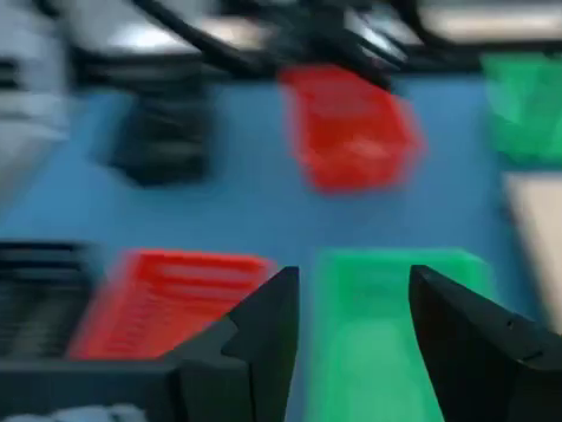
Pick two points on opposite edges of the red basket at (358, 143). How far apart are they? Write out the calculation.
Real size ≈ 11.8 cm
Opposite edges: (293, 135), (408, 114)
Apparent size = √((408 - 293)² + (135 - 114)²) = 117 px
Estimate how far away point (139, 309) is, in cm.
28.9
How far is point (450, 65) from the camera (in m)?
0.506
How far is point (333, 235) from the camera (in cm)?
36.2
